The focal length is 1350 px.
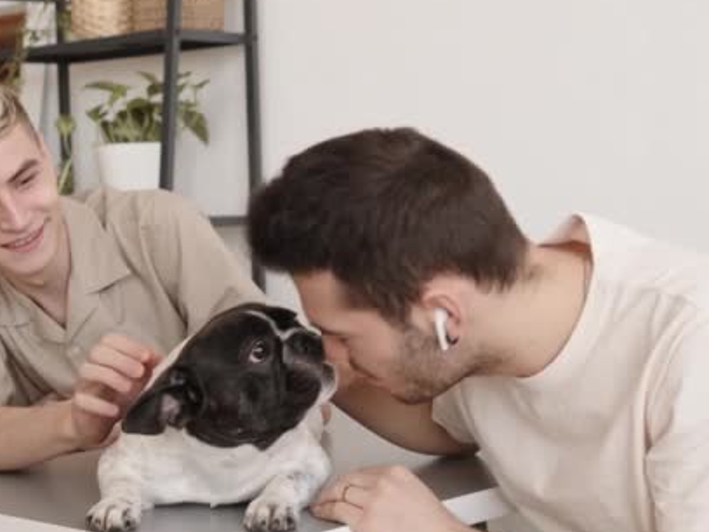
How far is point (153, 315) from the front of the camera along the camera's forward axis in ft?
6.56

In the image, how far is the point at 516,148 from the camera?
7.72 feet

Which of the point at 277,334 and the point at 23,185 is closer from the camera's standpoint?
the point at 277,334

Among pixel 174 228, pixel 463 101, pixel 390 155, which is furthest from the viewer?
pixel 463 101

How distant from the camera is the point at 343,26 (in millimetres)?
2613

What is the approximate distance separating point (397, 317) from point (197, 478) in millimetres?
328

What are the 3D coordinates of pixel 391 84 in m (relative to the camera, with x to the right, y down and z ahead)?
(0.07, -0.34, 2.53)

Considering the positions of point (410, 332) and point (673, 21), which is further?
point (673, 21)

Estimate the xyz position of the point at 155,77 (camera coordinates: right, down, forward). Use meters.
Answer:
(-0.44, -0.41, 2.95)

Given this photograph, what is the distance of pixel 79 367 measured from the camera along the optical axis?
6.45 feet

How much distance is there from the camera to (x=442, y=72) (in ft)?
8.06

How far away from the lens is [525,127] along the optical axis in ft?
7.67

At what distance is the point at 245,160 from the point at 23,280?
966mm

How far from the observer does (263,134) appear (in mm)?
2796

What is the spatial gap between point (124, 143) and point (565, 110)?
101 cm

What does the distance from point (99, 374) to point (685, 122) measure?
1.07 meters

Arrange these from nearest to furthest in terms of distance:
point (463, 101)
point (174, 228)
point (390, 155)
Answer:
point (390, 155)
point (174, 228)
point (463, 101)

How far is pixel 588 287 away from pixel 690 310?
0.14 metres

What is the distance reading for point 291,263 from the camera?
134 cm

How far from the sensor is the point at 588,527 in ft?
5.07

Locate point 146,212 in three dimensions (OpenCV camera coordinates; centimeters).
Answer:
(-31, -8, 201)

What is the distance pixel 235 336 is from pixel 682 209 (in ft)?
3.14

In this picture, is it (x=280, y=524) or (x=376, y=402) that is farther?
(x=376, y=402)
